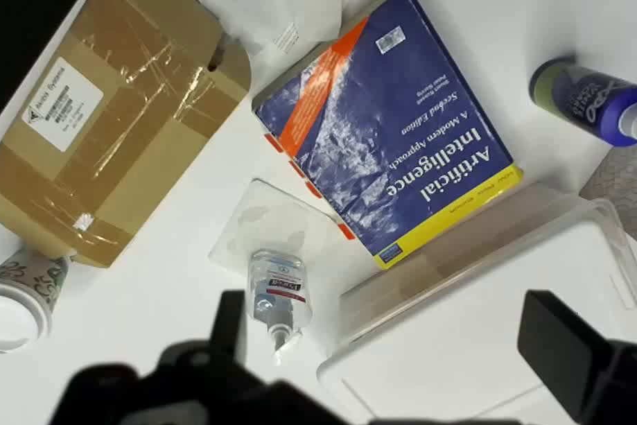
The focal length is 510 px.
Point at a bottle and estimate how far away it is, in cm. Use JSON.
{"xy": [606, 105], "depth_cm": 42.4}
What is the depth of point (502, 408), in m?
0.601
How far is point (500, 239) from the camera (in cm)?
54.0
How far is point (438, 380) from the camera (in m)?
0.580
